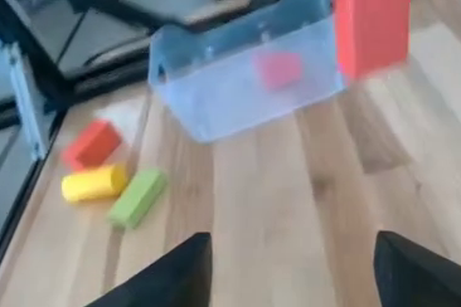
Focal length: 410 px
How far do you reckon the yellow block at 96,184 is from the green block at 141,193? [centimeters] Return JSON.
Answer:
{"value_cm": 5.6}
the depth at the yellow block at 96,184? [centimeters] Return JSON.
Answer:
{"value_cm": 40.2}
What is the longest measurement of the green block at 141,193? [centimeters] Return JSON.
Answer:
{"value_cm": 6.2}
